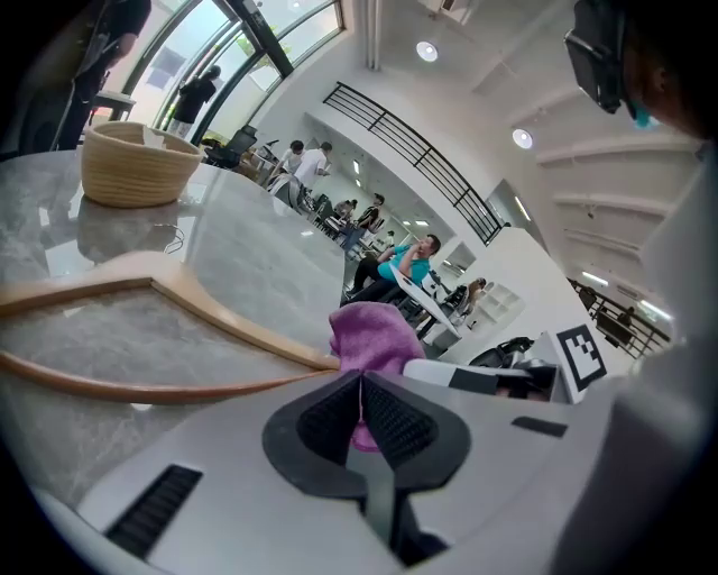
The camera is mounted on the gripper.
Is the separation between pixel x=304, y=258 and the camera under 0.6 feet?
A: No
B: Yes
A
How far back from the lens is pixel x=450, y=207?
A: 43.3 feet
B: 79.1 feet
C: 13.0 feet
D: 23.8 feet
C
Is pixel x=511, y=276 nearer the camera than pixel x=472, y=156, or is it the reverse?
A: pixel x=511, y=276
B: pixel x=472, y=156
A
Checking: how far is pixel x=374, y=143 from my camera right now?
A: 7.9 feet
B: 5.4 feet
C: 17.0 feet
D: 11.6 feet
D
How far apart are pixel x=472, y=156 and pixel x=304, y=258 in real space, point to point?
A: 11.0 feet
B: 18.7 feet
B
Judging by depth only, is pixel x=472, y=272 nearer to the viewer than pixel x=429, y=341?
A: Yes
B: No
B
